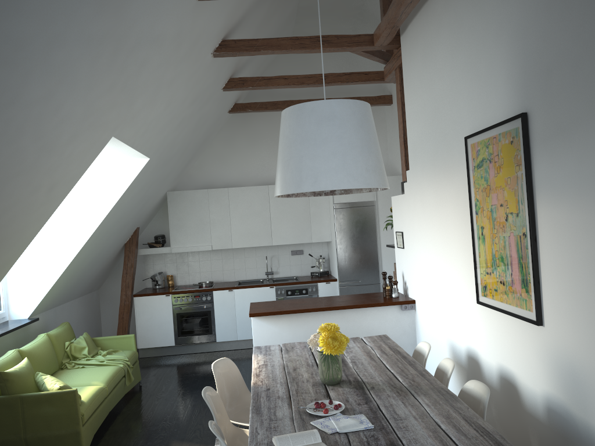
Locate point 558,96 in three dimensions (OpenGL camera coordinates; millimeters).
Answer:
(1294, 626, -2553)

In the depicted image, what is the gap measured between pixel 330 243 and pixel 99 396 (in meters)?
4.33

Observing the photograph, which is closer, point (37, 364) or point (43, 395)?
point (43, 395)

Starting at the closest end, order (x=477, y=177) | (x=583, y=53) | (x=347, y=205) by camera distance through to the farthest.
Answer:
(x=583, y=53)
(x=477, y=177)
(x=347, y=205)

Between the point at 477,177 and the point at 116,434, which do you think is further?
the point at 116,434

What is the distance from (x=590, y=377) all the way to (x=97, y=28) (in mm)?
3135

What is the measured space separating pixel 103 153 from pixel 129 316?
325 cm

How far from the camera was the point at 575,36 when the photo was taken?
2.39m

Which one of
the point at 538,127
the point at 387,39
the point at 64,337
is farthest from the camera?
the point at 64,337

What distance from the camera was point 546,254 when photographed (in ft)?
9.06

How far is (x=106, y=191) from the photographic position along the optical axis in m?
5.58

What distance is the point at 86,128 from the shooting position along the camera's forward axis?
11.9 feet

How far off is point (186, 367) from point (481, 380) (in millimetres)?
4101

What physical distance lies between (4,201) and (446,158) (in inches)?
125

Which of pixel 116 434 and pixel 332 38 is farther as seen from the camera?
pixel 332 38

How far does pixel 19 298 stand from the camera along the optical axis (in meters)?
5.51

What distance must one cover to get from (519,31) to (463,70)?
79cm

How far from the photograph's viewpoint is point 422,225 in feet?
15.9

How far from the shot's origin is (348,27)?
26.4 ft

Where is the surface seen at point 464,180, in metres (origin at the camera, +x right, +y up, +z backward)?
(1.22, 0.31, -3.78)

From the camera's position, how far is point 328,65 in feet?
27.1

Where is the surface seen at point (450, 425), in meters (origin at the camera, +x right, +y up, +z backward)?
(0.72, -0.96, -2.43)

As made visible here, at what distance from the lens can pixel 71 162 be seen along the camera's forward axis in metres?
3.79
